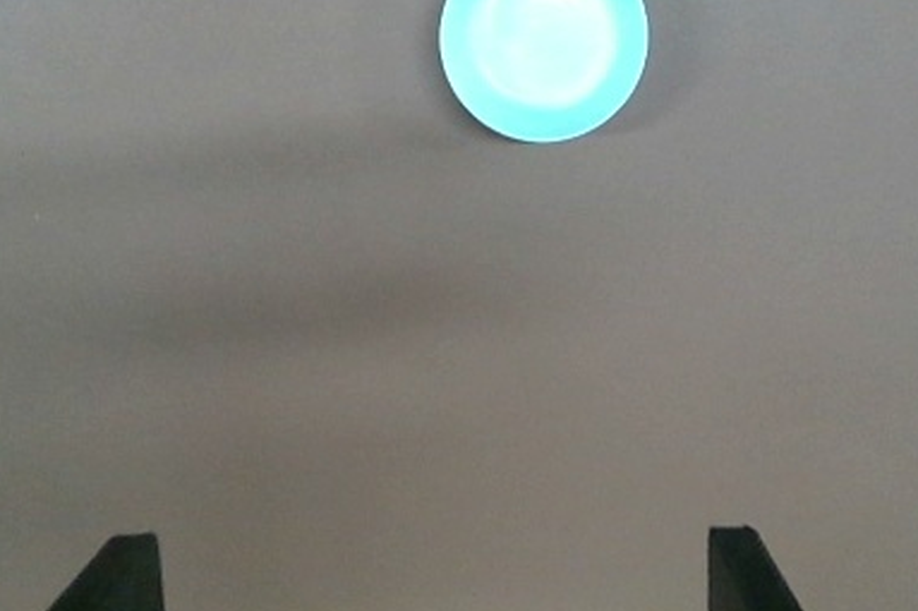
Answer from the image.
wrist cam up-down from the tool axis to the blue bowl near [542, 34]:
11.7 cm up
the blue bowl left-right relation to gripper:
right
